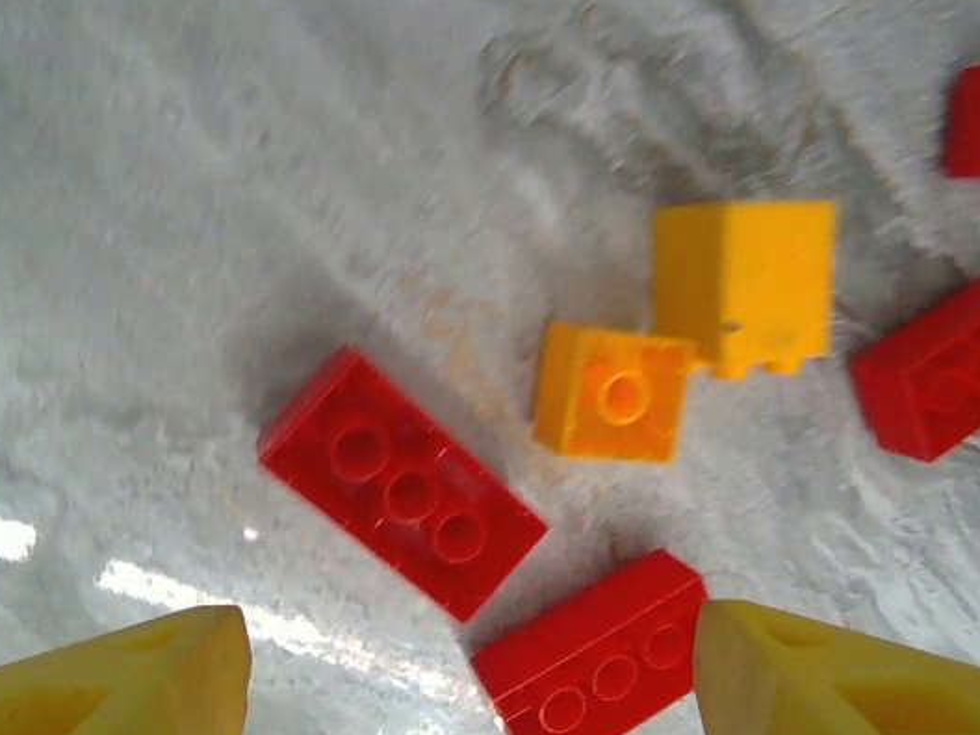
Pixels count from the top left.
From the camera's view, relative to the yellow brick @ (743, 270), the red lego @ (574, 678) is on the left.
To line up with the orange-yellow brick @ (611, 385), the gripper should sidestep right.
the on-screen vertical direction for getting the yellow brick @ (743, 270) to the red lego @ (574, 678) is down
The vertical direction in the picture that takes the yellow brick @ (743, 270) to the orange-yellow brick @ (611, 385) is down.
